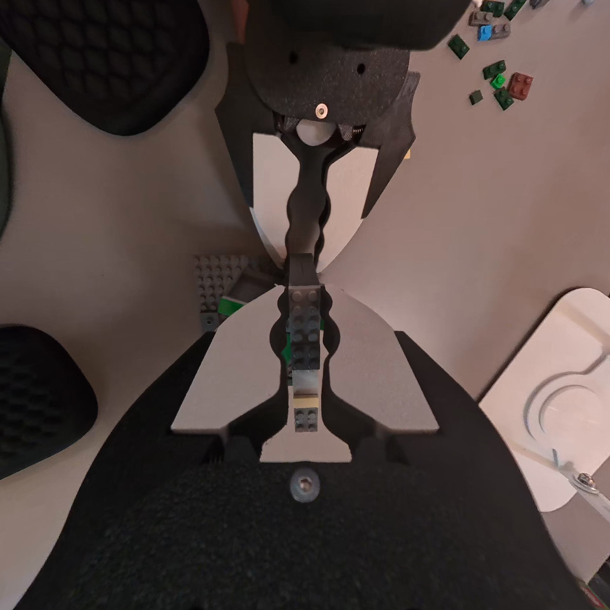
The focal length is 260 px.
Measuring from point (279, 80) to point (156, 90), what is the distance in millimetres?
138

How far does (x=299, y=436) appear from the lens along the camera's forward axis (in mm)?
268

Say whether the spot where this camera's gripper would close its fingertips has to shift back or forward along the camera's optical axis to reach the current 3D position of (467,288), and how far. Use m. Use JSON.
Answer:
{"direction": "forward", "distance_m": 0.102}

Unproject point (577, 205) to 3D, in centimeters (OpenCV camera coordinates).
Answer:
(25.1, -9.1, 23.5)

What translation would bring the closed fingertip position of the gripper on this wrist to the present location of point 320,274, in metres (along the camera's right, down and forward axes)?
(0.014, -0.020, 0.093)

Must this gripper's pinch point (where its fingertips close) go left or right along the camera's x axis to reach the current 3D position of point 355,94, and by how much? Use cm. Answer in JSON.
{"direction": "right", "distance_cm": 2.4}

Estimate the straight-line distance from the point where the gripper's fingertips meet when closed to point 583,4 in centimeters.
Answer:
32.8

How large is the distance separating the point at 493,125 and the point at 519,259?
0.121m

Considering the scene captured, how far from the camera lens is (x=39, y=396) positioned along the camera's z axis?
0.228 meters

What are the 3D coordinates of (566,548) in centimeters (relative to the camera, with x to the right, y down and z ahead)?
(31.8, 29.6, 31.1)

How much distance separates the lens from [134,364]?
24.6 cm

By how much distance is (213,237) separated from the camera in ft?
0.748

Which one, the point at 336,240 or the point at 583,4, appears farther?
the point at 583,4

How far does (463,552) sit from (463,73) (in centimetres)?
30.6

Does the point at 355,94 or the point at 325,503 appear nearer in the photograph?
the point at 325,503

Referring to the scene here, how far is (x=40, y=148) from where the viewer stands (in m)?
0.209

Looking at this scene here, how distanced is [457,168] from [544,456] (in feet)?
1.044

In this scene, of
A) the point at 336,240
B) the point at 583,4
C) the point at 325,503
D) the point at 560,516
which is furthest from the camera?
the point at 560,516

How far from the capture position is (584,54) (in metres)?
0.212

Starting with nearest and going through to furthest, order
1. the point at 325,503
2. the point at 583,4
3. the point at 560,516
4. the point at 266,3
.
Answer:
the point at 325,503, the point at 266,3, the point at 583,4, the point at 560,516

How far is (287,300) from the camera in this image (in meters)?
0.126

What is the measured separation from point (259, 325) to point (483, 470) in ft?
0.248

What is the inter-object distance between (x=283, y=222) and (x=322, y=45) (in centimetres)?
8.4

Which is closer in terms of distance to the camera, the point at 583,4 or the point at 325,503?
the point at 325,503

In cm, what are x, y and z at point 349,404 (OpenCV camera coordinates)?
(1.2, 2.7, 6.9)

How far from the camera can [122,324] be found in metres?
0.239

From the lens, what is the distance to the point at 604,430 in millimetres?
275
